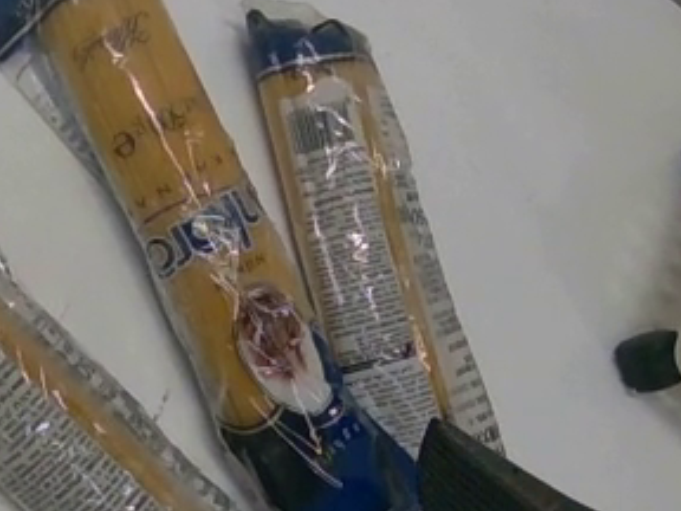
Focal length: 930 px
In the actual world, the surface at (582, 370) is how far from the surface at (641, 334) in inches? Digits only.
1.8

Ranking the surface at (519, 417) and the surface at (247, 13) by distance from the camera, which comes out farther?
surface at (519, 417)

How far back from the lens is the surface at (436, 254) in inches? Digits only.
17.4

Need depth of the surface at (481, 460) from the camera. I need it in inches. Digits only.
4.9

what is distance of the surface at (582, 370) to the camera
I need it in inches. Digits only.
21.0

